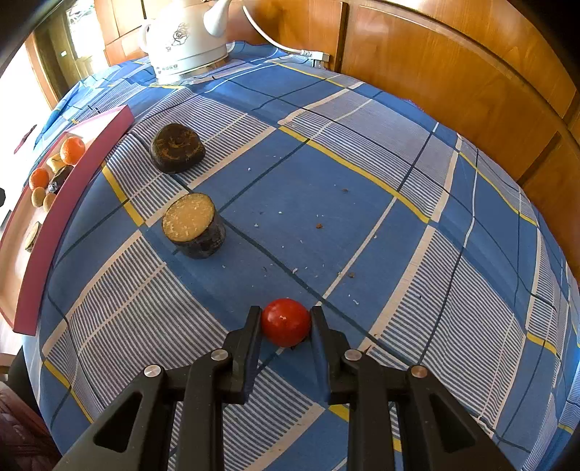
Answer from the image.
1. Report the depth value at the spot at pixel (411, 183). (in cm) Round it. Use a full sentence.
The spot at pixel (411, 183) has a depth from the camera of 17 centimetres.
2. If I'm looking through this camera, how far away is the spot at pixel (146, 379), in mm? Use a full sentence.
The spot at pixel (146, 379) is at a depth of 58 millimetres.
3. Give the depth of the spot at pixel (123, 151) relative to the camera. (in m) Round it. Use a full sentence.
The z-distance from the camera to the spot at pixel (123, 151) is 0.16 metres.
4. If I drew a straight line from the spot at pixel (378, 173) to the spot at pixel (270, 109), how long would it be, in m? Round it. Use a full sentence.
Measured in 3D, the distance from the spot at pixel (378, 173) to the spot at pixel (270, 109) is 0.14 metres.
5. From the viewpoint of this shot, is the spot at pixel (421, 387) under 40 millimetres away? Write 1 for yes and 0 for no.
0
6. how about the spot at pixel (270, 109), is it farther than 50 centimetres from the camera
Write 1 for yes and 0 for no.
0
